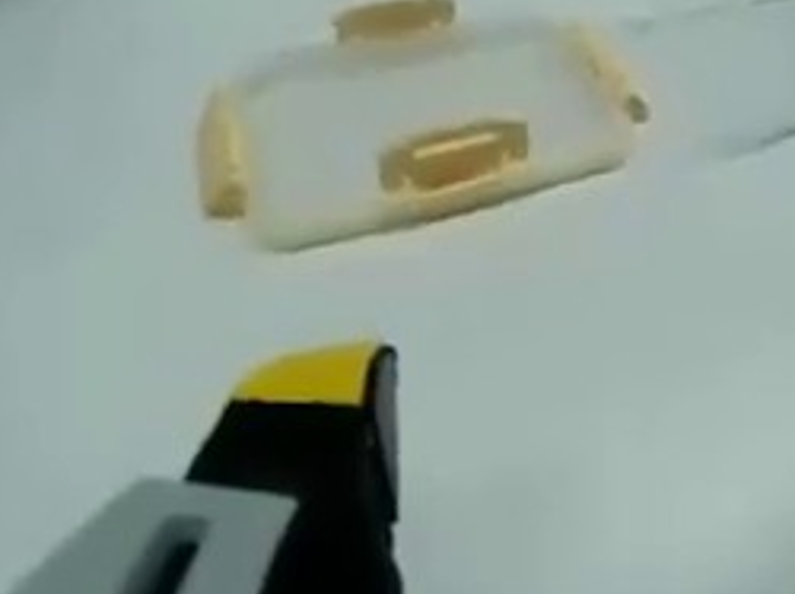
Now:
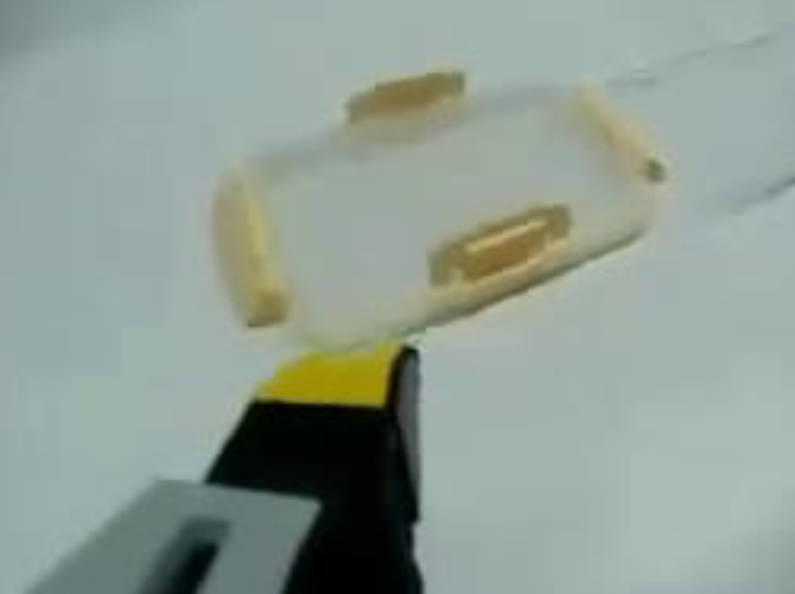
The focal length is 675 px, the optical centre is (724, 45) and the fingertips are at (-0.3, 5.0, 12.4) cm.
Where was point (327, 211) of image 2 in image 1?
[304, 120]
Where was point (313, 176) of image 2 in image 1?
[295, 86]
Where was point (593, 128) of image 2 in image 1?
[582, 63]
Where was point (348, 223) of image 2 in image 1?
[321, 133]
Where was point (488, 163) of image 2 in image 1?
[469, 88]
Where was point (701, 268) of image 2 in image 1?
[673, 205]
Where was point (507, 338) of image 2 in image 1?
[454, 250]
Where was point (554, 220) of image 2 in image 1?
[511, 137]
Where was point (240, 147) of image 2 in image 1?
[231, 60]
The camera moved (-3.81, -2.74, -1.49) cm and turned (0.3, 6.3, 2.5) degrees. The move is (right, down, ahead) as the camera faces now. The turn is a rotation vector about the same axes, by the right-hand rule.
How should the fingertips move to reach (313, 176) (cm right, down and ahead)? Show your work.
Match in image 1: (295, 86)
Lens distortion: significant, but it mostly cancels in the depth
Without the rotation = (295, 86) rotated by (-0.3, -6.3, -2.5) degrees = (185, 115)
Disparity in x = 185 − 313 = -128 px
Pixels from centre = 185 − 724 = -539 px
Depth = (focal length × move right − pixels from centre × move ahead) / disparity = (675 × (-3.81) − (-539) × (-1.49)) / (-128) = (-2571.75 − 803.11) / (-128) = -3374.86 / (-128) = 26.4 cm
Right of the camera ≈ -18.9 cm
Down from the camera ≈ 6.0 cm
From the fingertips = (right, down, depth) − fingertips = (-18.9, 6.0, 26.4) − (-0.3, 5.0, 12.4) = (-18.6, 1.0, 14.0) cm
Between the fingers? no
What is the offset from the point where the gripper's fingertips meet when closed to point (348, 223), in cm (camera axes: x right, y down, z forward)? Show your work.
Match in image 1: (321, 133)
Lens distortion: significant, but it mostly cancels in the depth
Without the rotation = (321, 133) rotated by (-0.3, -6.3, -2.5) degrees = (217, 164)
Disparity in x = 217 − 348 = -131 px
Pixels from centre = 217 − 724 = -507 px
Depth = (focal length × move right − pixels from centre × move ahead) / disparity = (675 × (-3.81) − (-507) × (-1.49)) / (-131) = (-2571.75 − 755.43) / (-131) = -3327.18 / (-131) = 25.4 cm
Right of the camera ≈ -16.5 cm
Down from the camera ≈ 7.8 cm
From the fingertips = (right, down, depth) − fingertips = (-16.5, 7.8, 25.4) − (-0.3, 5.0, 12.4) = (-16.2, 2.8, 13.0) cm
Between the fingers? no
